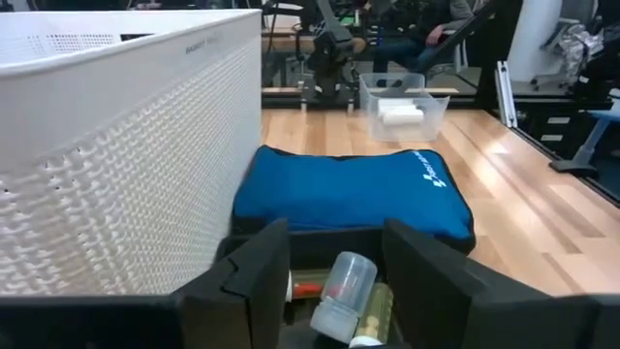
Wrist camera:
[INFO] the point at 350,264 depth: 9.5 in
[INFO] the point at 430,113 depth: 21.8 in
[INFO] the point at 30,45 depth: 15.4 in
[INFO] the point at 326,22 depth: 25.2 in
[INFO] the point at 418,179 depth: 12.6 in
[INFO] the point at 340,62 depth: 27.1 in
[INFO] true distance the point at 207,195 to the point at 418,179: 8.2 in
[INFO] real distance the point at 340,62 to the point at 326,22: 3.4 in
